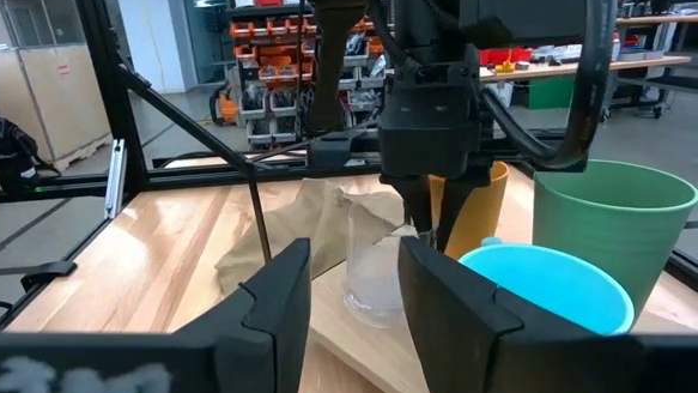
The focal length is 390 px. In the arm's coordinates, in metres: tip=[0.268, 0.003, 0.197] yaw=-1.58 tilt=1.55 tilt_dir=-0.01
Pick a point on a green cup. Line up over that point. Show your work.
Green cup: at (614, 227)
Going straight down, the gripper lands: below the picture
Gap right in the picture ≈ 0.152 m
Gap up in the picture ≈ 0.096 m
Picture right, in the arm's axes = (cos(yaw), sin(yaw)) = (cos(-1.58), sin(-1.58)) = (-0.009, -1.000)
Picture up, in the arm's axes = (-sin(yaw), cos(yaw)) = (1.000, -0.009)
Move = gap right * picture right + gap up * picture up = 0.152 * (-0.009, -1.000) + 0.096 * (1.000, -0.009) = (0.095, -0.153) m
Target = tip + move = (0.268, 0.003) + (0.095, -0.153) = (0.363, -0.150) m
Length of the move = sqrt(0.095^2 + (-0.153)^2) = 0.180 m
Already lined up (within 0.02 m)? 0.180 >= 0.02, so no
